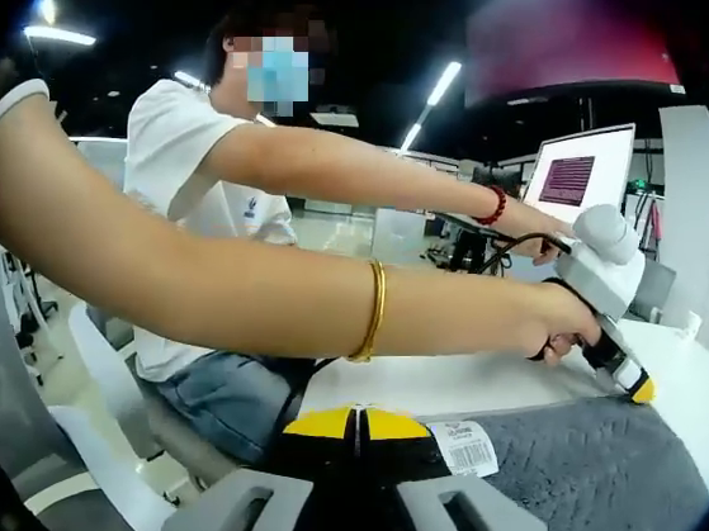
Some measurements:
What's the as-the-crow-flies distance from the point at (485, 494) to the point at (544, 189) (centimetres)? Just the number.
65.2
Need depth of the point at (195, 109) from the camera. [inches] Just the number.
10.0
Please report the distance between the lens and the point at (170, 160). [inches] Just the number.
9.7
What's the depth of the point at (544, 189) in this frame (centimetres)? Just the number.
48.9
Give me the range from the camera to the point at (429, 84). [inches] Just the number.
120.0
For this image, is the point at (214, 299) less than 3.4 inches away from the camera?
no
